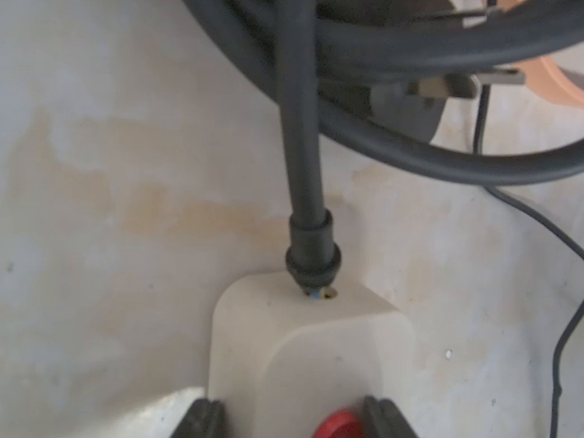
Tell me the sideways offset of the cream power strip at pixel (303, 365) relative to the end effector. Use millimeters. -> Right 5 millimetres
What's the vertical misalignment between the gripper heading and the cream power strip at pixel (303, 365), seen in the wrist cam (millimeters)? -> Up 21 millimetres
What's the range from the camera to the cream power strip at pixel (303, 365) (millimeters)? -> Approximately 81 millimetres
